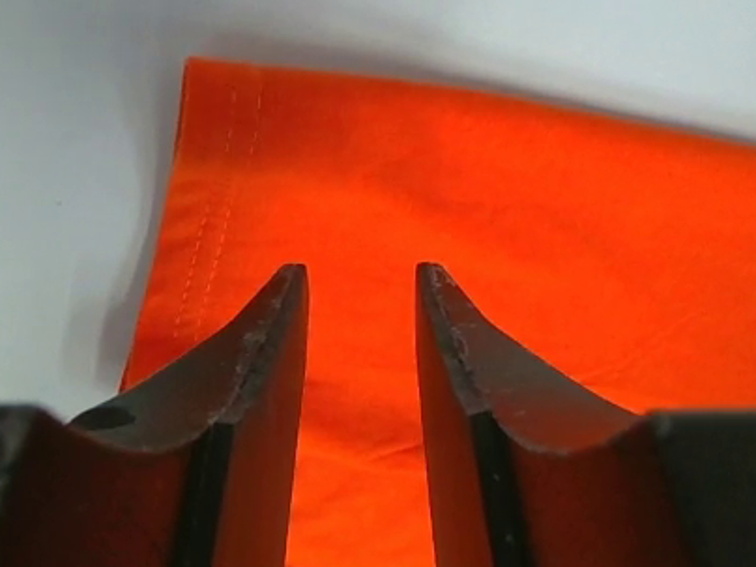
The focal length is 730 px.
sideways alignment to the orange cloth at pixel <674, 266> (cm; use signs: + is right) ... 9.7
remaining gripper advance to the orange cloth at pixel <674, 266> (cm) ... 4.1
